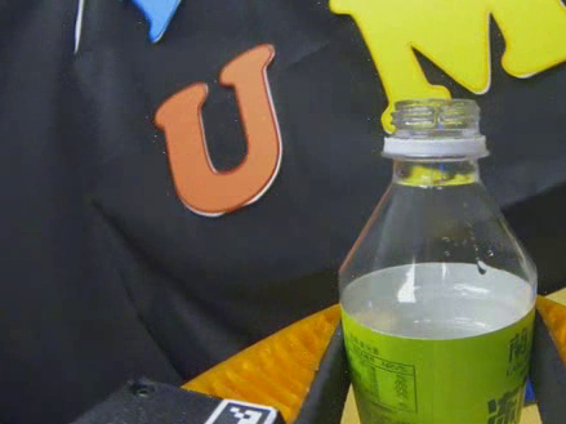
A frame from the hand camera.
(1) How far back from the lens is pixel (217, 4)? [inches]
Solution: About 27 in.
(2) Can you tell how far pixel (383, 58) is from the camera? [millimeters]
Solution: About 515 mm.
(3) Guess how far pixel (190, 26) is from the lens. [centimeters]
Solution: About 72 cm.
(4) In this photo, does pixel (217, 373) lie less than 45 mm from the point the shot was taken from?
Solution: No.
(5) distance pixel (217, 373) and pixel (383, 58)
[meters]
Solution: About 0.52 m.
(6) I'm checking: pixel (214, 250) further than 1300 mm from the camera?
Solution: No.
